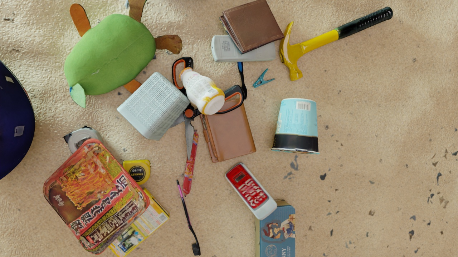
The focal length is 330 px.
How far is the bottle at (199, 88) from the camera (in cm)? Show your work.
Edges: (181, 71), (219, 110)
True size across the view ≈ 11.3 cm
Apparent size = √((219 - 181)² + (110 - 71)²) = 54 px
Depth = focal length × true size / apparent size = 330 × 11.3 / 54 = 69.1 cm
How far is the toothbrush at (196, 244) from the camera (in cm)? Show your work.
Edges: (177, 179), (196, 255)
True size across the view ≈ 18.1 cm
Apparent size = √((196 - 177)² + (255 - 179)²) = 78 px
Depth = focal length × true size / apparent size = 330 × 18.1 / 78 = 76.6 cm
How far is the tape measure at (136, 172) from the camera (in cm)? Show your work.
Edges: (122, 165), (150, 165)
True size across the view ≈ 6.1 cm
Apparent size = 150 - 122 = 28 px
Depth = focal length × true size / apparent size = 330 × 6.1 / 28 = 71.9 cm
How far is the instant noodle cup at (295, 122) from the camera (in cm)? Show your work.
Edges: (294, 98), (294, 152)
True size across the view ≈ 12.5 cm
Apparent size = 152 - 98 = 54 px
Depth = focal length × true size / apparent size = 330 × 12.5 / 54 = 76.4 cm
